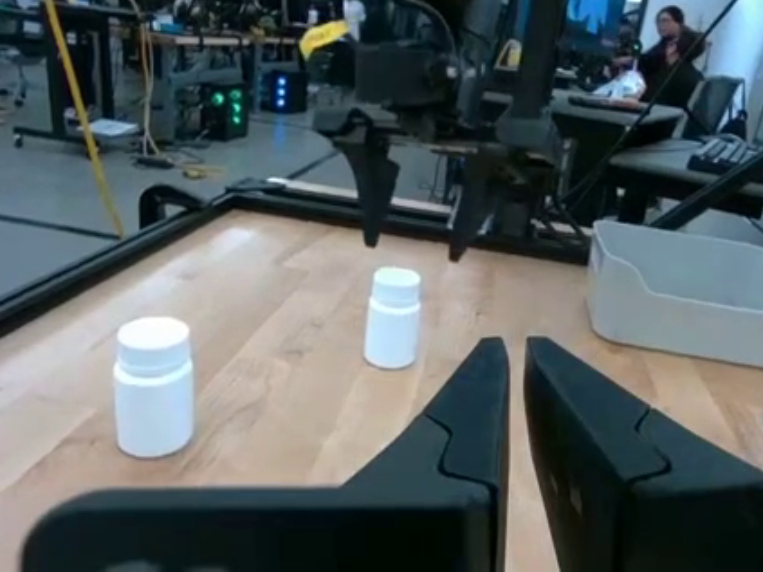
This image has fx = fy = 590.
Prompt: For this image, determine the depth of the basket. I need it in mm.
Response: 518 millimeters.

Prompt: Estimate the distance that separates the basket @ (659,302) and the white cap @ (394,280). I need it in mm.
Response: 243 millimeters.

Prompt: Please, the length of the bottle @ (154,349) (mm)?
Response: 78 millimeters.

Prompt: Is the bottle @ (154,349) or is the white cap @ (394,280) the farther one from the camera?
Response: The white cap.

